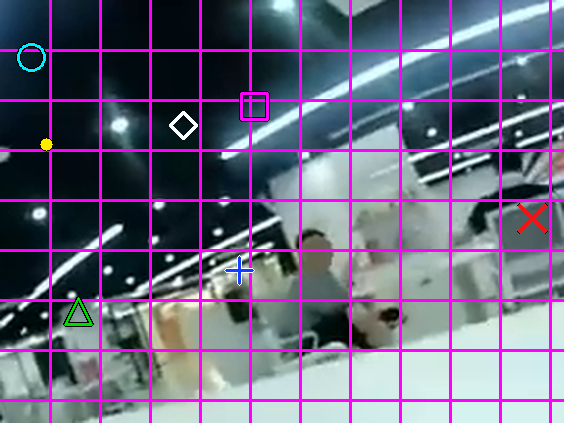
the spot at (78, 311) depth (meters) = 4.73
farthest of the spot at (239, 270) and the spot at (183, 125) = spot at (239, 270)
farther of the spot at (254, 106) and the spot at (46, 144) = spot at (254, 106)
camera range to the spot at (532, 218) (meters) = 2.09
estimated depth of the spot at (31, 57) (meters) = 2.14
